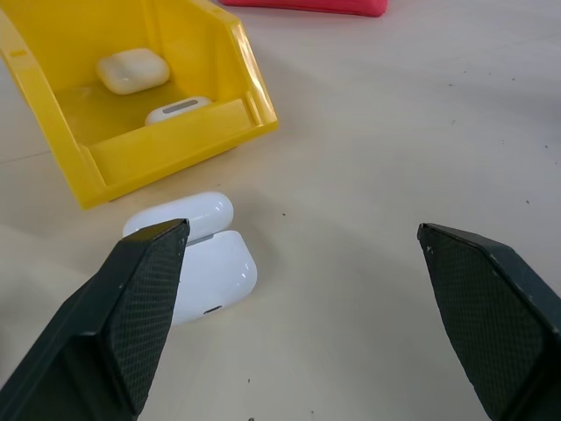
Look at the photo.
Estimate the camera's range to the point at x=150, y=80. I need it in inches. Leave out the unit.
10.8
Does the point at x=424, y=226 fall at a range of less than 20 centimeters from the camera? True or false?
true
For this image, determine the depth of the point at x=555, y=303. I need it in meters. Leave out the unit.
0.060
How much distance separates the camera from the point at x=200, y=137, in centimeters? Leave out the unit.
20.8
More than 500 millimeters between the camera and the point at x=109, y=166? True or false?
false
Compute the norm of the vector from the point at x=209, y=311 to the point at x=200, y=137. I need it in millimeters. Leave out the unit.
104
